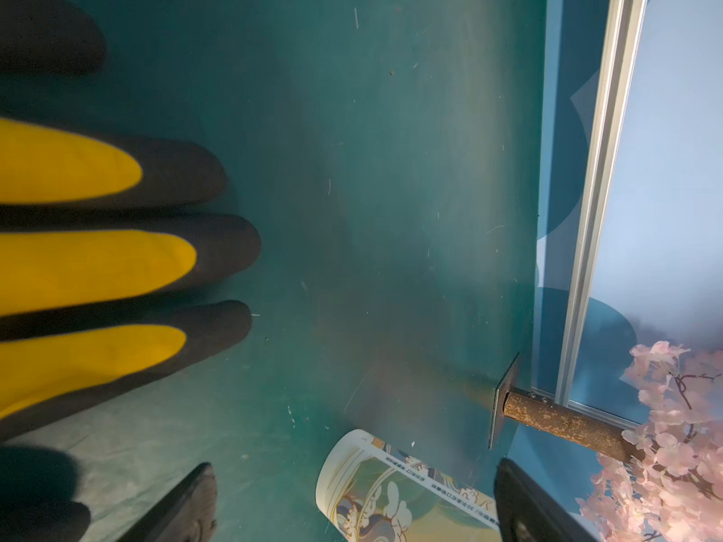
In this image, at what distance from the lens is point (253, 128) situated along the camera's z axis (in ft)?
0.42

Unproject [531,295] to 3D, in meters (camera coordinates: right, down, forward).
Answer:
(0.331, 0.046, 0.594)

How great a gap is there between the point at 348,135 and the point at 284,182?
4.9 cm

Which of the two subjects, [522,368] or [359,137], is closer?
[359,137]

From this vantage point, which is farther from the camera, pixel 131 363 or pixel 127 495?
pixel 127 495

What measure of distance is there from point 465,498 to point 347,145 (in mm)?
196

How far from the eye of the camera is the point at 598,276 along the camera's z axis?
1.833 feet

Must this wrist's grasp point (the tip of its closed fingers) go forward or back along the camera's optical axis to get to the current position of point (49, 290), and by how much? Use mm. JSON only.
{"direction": "back", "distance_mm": 22}

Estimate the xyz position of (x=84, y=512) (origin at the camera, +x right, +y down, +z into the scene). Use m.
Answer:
(-0.094, 0.076, 0.098)

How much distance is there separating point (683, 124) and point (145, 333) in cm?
59.2

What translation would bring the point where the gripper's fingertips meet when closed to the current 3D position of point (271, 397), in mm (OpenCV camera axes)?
(-47, 9, 65)

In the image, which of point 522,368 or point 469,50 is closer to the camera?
point 469,50

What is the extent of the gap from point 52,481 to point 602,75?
53.2 centimetres

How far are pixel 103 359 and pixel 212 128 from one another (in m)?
0.08

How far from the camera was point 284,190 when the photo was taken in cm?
14.4

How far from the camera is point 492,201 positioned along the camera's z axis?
0.35 meters

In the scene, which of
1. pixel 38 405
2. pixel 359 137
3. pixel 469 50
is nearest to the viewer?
pixel 38 405

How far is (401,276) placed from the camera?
234 millimetres

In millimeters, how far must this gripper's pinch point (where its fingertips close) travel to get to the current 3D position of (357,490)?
113

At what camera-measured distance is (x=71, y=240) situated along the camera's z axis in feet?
0.24

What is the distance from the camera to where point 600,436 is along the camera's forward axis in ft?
1.61

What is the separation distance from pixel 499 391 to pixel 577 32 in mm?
484

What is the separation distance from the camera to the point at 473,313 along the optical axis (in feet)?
1.20

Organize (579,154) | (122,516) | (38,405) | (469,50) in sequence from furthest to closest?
(579,154) → (469,50) → (122,516) → (38,405)

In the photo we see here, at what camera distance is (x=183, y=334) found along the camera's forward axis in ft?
0.32

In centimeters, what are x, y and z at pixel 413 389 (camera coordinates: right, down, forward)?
(4.9, 10.5, 28.3)

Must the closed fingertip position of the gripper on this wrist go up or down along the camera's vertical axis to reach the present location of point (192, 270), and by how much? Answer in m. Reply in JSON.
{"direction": "up", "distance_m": 0.054}
